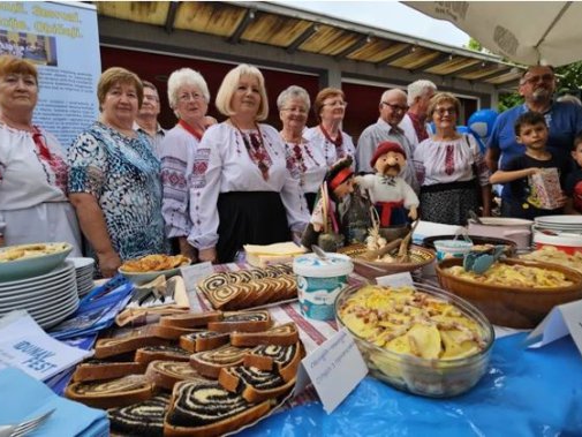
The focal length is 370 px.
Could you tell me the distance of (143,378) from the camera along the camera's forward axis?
668 mm

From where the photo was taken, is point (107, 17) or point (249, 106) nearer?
point (249, 106)

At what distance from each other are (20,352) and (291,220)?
1473mm

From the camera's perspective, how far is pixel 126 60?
4.24m

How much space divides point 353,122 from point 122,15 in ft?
13.2

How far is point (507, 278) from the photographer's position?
915mm

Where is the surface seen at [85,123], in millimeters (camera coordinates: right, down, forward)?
(-1471, -678, 2624)

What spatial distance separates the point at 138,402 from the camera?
0.60 meters

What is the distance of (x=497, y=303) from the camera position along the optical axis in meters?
0.88

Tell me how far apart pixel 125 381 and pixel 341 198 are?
3.42 feet

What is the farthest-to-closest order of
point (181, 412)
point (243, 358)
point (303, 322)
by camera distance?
point (303, 322) → point (243, 358) → point (181, 412)

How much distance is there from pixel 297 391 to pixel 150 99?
8.04 ft

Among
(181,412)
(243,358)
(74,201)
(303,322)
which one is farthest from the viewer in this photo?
(74,201)

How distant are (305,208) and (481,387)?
1.57 meters

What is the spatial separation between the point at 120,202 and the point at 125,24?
322 cm

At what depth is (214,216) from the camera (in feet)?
6.13

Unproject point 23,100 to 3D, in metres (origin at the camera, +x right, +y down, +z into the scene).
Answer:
(-1.18, -0.52, 1.61)

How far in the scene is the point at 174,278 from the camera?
1.21 meters

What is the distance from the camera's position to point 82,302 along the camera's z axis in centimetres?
110

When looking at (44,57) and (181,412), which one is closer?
(181,412)

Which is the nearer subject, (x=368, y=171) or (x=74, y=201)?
(x=74, y=201)

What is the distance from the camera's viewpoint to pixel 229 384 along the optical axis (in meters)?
0.62

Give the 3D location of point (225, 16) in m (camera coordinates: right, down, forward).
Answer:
(-0.71, -2.18, 3.98)
